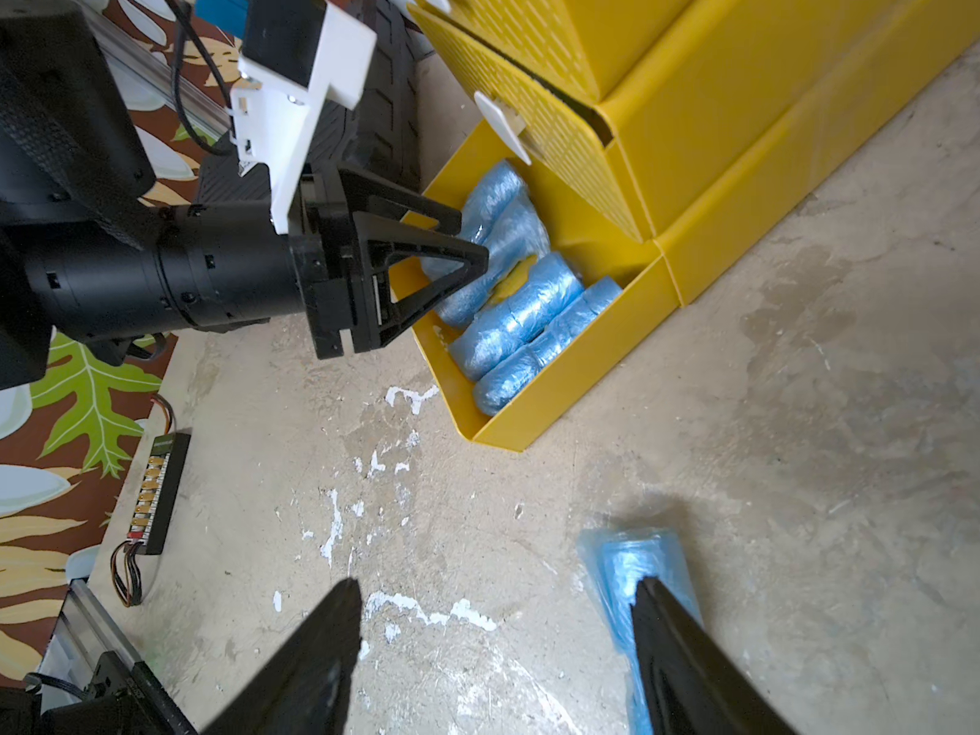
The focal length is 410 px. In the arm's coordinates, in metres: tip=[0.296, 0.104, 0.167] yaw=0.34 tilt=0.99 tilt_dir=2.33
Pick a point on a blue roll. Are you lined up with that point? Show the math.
Blue roll: pixel (506, 325)
Where the gripper would land, going straight down: (654, 577)
Offset right in the picture ≈ -0.065 m
Offset up in the picture ≈ 0.141 m
Picture right, in the arm's axes = (cos(yaw), sin(yaw)) = (cos(0.34), sin(0.34)) = (0.943, 0.333)
Picture up, in the arm's axes = (-sin(yaw), cos(yaw)) = (-0.333, 0.943)
Move = offset right * picture right + offset up * picture up = -0.065 * (0.943, 0.333) + 0.141 * (-0.333, 0.943) = (-0.108, 0.111) m
Target = tip + move = (0.296, 0.104) + (-0.108, 0.111) = (0.188, 0.215) m
Distance to move = sqrt((-0.108)^2 + 0.111^2) = 0.155 m
Lined up (within 0.02 m)? 0.155 >= 0.02, so no
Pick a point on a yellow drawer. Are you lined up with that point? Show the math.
Yellow drawer: pixel (580, 41)
Where the gripper would land, going straight down: (654, 577)
Offset right in the picture ≈ 0.039 m (measured in the arm's xy plane; from this camera angle, the point appears left of the landing spot)
Offset up in the picture ≈ 0.124 m
Picture right, in the arm's axes = (cos(yaw), sin(yaw)) = (cos(0.34), sin(0.34)) = (0.943, 0.333)
Picture up, in the arm's axes = (-sin(yaw), cos(yaw)) = (-0.333, 0.943)
Move = offset right * picture right + offset up * picture up = 0.039 * (0.943, 0.333) + 0.124 * (-0.333, 0.943) = (-0.005, 0.130) m
Target = tip + move = (0.296, 0.104) + (-0.005, 0.130) = (0.291, 0.234) m
Distance to move = sqrt((-0.005)^2 + 0.130^2) = 0.130 m
Lined up (within 0.02 m)? 0.130 >= 0.02, so no
